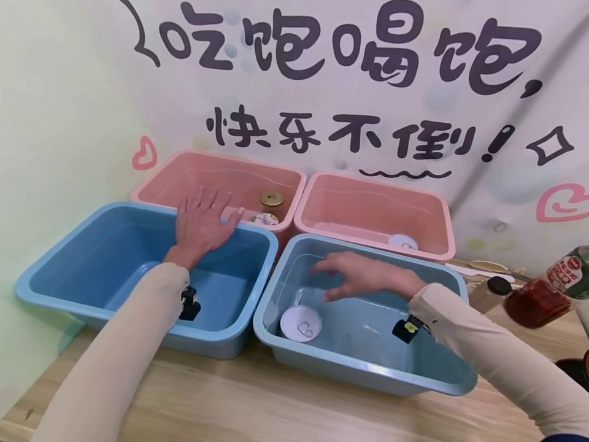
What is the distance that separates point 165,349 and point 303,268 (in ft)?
0.987

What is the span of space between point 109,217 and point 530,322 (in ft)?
2.854

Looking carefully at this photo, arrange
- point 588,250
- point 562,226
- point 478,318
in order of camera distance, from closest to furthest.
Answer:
point 478,318, point 588,250, point 562,226

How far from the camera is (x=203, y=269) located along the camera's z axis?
682 mm

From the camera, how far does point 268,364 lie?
55.0cm

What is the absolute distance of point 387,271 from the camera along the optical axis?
1.294 feet

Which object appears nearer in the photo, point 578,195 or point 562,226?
point 578,195

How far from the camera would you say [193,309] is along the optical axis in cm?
45.4

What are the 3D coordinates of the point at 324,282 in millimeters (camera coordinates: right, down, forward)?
(67, 149, 639)

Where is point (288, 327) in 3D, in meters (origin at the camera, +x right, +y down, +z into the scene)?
(-0.010, 0.209, 0.524)

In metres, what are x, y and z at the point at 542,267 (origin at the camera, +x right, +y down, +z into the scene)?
(0.607, 0.126, 0.665)

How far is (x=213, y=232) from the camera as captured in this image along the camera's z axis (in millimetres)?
515

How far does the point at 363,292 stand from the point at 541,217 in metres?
0.490

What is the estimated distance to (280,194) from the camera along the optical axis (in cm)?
67.7

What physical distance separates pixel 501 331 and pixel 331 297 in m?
0.221

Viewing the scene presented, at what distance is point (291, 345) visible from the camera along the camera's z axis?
15.85 inches

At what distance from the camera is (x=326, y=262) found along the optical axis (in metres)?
0.447

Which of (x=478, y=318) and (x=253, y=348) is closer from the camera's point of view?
(x=478, y=318)

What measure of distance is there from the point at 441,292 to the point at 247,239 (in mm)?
351

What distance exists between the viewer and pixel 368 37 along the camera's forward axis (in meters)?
0.457

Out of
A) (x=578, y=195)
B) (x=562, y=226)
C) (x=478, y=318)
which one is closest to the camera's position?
(x=478, y=318)

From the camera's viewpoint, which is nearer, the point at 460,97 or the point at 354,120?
the point at 460,97

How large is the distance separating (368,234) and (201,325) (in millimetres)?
467
